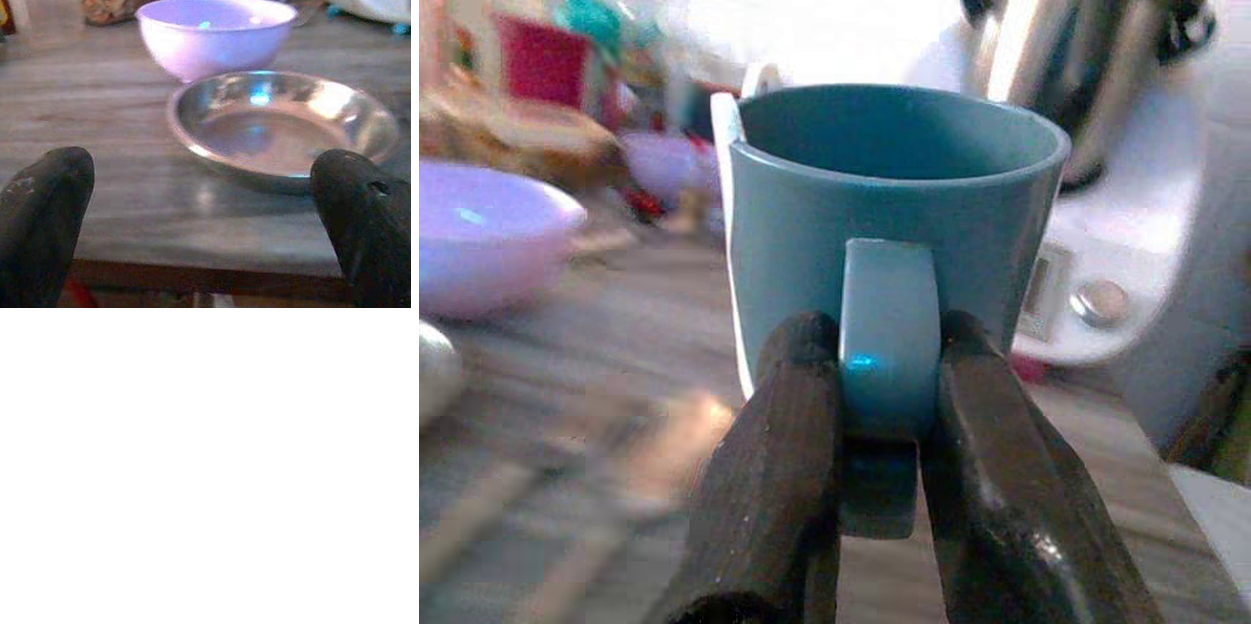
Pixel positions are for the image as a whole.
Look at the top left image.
Euclidean distance the steel plate at (283, 124) to the surface at (248, 10) ... 18.2 centimetres
the surface at (222, 157)-to-steel plate at (283, 124) depth gap ... 7.6 centimetres
depth of the surface at (359, 155) ... 9.6 centimetres
